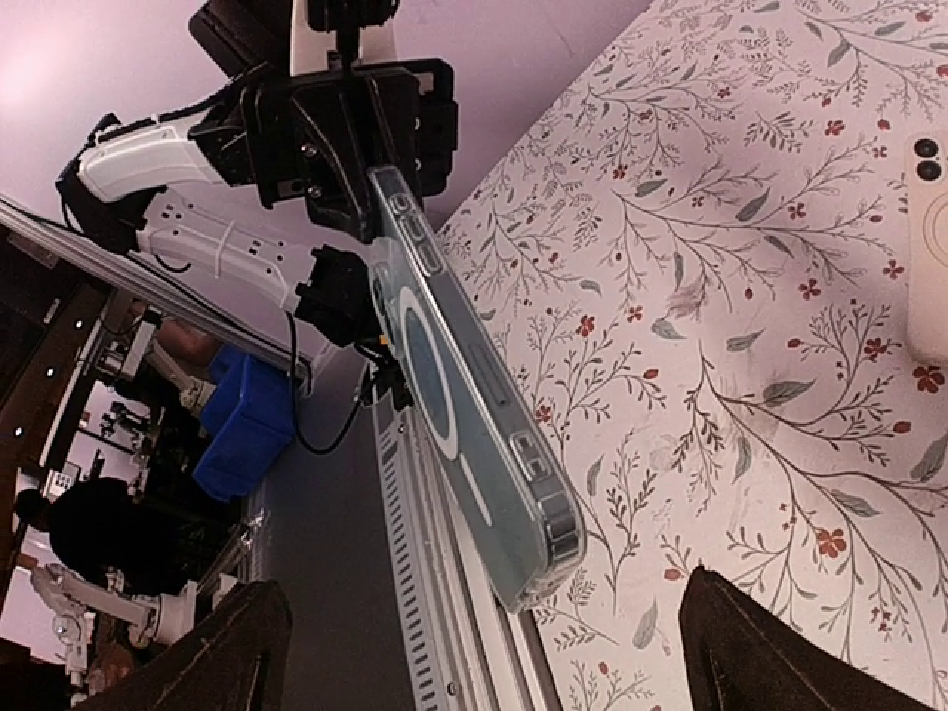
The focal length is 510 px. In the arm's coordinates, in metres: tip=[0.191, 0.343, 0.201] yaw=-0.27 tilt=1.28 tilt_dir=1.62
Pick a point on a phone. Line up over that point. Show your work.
Phone: at (508, 482)
Spot straight below the gripper: (767, 628)
Offset right in the picture ~ 0.011 m (measured parallel to the ground, though from here the point appears left of the landing spot)
Offset up in the picture ~ 0.026 m
Picture right, in the arm's axes = (cos(yaw), sin(yaw)) = (cos(-0.27), sin(-0.27)) = (0.964, -0.267)
Picture up, in the arm's axes = (-sin(yaw), cos(yaw)) = (0.267, 0.964)
Move = offset right * picture right + offset up * picture up = 0.011 * (0.964, -0.267) + 0.026 * (0.267, 0.964) = (0.018, 0.022) m
Target = tip + move = (0.191, 0.343) + (0.018, 0.022) = (0.209, 0.365) m
Distance to move = sqrt(0.018**2 + 0.022**2) = 0.028 m
Lined up before moving (within 0.02 m)? 0.028 >= 0.02, so no
